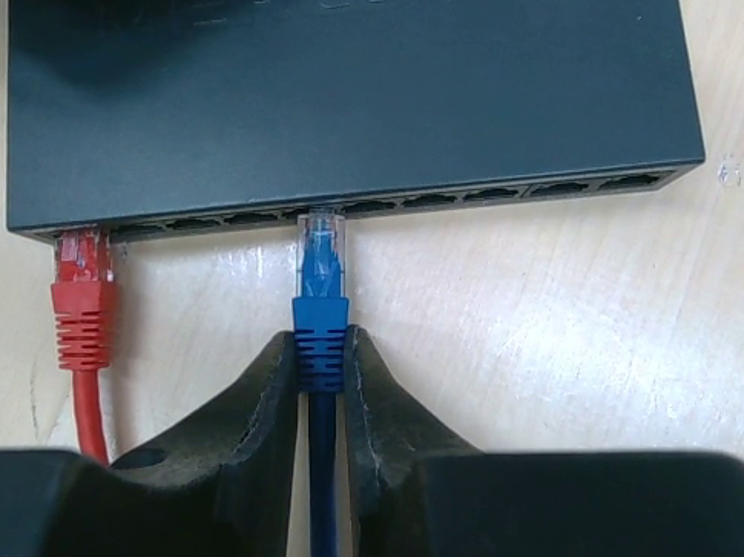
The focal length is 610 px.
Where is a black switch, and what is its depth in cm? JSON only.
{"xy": [356, 65], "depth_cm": 13.7}
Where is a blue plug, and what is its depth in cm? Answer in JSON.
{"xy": [322, 286], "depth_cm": 14.4}
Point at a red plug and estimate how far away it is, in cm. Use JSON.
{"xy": [85, 296], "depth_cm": 14.4}
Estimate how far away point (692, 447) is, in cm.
14.7
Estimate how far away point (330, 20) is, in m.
0.139
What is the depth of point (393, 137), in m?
0.135
